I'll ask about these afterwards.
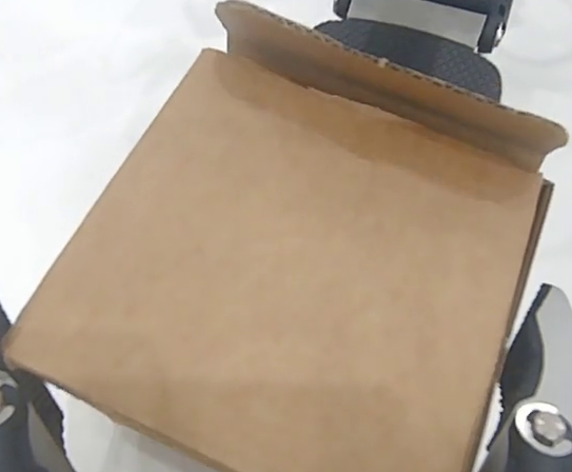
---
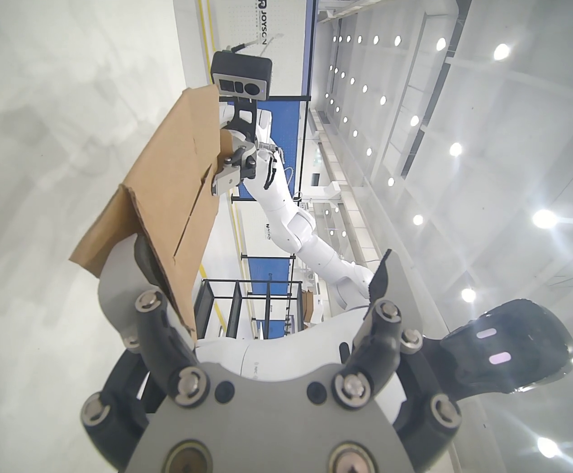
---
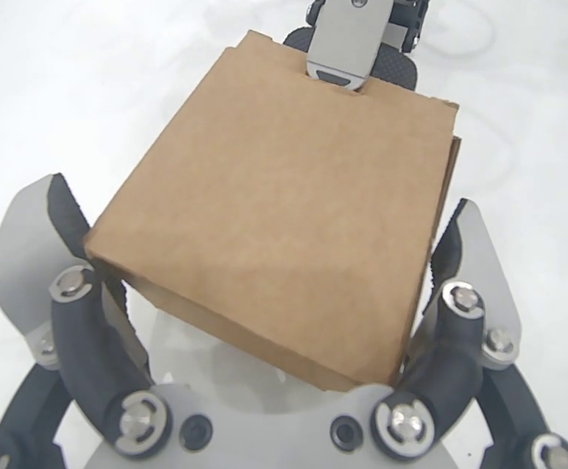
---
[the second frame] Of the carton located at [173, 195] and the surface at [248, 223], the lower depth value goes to the carton located at [173, 195].
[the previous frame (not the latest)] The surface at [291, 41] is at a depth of 228 cm.
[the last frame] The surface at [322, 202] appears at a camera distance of 10 cm.
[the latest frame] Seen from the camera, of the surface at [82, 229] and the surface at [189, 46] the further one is the surface at [189, 46].
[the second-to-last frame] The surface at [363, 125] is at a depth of 635 cm.
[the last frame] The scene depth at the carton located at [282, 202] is 10 cm.
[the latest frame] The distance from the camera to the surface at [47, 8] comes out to 22 cm.
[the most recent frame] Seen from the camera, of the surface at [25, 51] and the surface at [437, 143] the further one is the surface at [25, 51].
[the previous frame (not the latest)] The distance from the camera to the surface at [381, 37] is 532 cm.
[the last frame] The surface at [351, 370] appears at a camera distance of 8 cm.
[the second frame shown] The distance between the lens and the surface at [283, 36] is 225 cm.
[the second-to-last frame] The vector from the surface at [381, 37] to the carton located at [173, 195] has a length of 760 cm.
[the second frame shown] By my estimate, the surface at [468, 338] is 46 cm from the camera.
